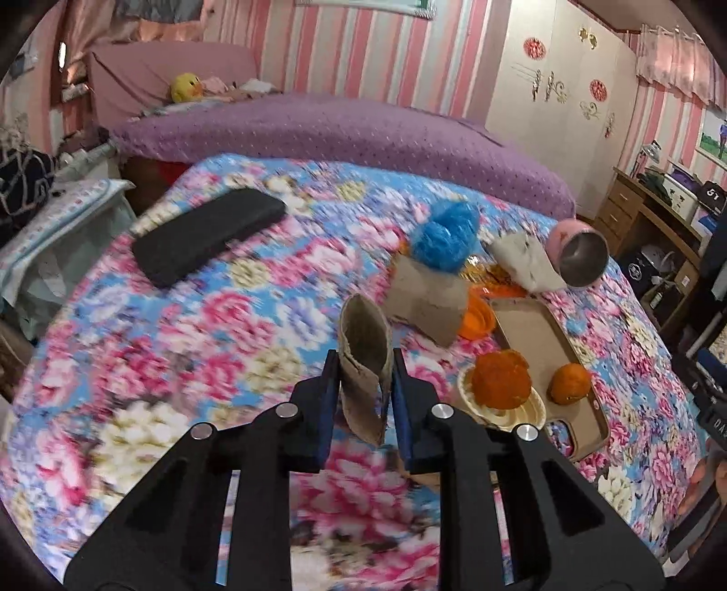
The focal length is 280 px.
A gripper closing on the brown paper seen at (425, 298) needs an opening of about 5.2 centimeters.
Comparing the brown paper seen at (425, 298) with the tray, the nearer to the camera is the brown paper.
